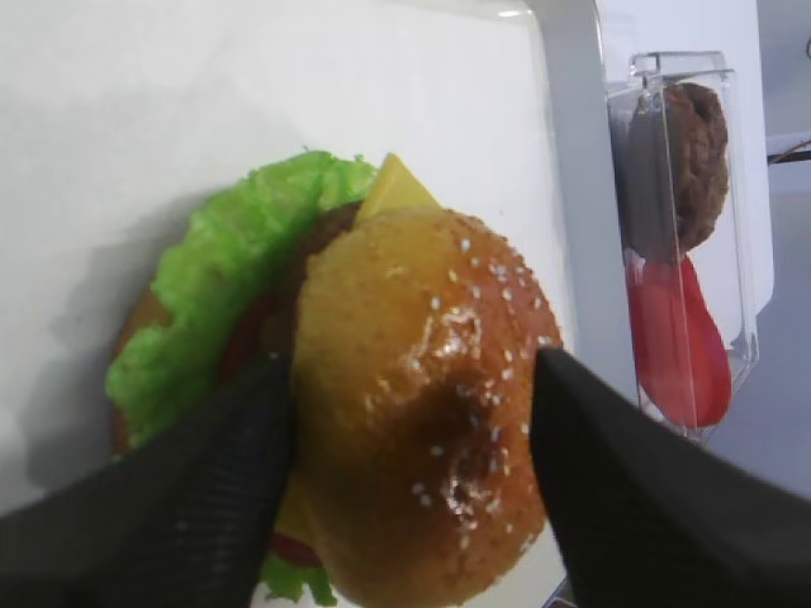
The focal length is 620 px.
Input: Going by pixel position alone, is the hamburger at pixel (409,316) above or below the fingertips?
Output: above
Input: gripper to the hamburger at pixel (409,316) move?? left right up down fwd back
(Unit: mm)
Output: 1 millimetre left; 22 millimetres up; 1 millimetre back
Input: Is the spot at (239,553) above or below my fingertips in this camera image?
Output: below
